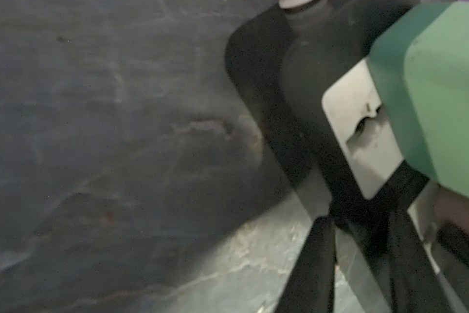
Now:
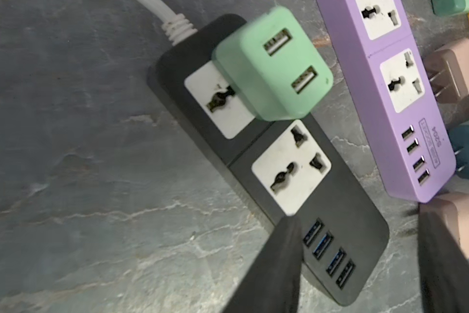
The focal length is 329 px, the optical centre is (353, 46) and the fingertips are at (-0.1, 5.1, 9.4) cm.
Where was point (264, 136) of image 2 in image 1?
[405, 194]
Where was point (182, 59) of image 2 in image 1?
[327, 58]
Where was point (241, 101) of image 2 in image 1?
[394, 135]
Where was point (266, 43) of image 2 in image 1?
out of view
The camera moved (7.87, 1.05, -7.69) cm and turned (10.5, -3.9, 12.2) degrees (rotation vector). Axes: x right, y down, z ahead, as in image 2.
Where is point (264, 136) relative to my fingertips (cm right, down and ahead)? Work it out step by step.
Same point in image 1: (405, 194)
Lens distortion: small
Without the rotation = (405, 194) rotated by (-10.5, 3.9, -12.2) degrees = (476, 258)
Shift in x = 476 - 264 = 212 px
Pixels from centre = 476 - 353 = 123 px
Depth = (focal length · move right - pixels from centre · move ahead) / shift = (329 · 7.87 - 123 · (-7.69)) / 212 = (2589.23 - (-945.87)) / 212 = 3535.1 / 212 = 16.7 cm
Right of the camera ≈ -4.5 cm
Down from the camera ≈ 4.2 cm
Offset = (right, down, depth) - fingertips = (-4.5, 4.2, 16.7) - (-0.1, 5.1, 9.4) = (-4.4, -0.9, 7.3) cm
Is that point where the fingertips would close? no
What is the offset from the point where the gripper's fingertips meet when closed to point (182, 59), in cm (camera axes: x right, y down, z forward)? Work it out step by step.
Same point in image 1: (327, 58)
Lens distortion: small
Without the rotation = (327, 58) rotated by (-10.5, 3.9, -12.2) degrees = (359, 122)
Shift in x = 359 - 182 = 177 px
Pixels from centre = 359 - 353 = 6 px
Depth = (focal length · move right - pixels from centre · move ahead) / shift = (329 · 7.87 - 6 · (-7.69)) / 177 = (2589.23 - (-46.14)) / 177 = 2635.37 / 177 = 14.9 cm
Right of the camera = (x - centre x) · depth / focal length = (182 - 353) · 14.9 / 329 = -7.7 cm
Down from the camera = (y - centre y) · depth / focal length = (59 - 46) · 14.9 / 329 = 0.6 cm
Offset = (right, down, depth) - fingertips = (-7.7, 0.6, 14.9) - (-0.1, 5.1, 9.4) = (-7.6, -4.5, 5.5) cm
Is that point where the fingertips would close? no
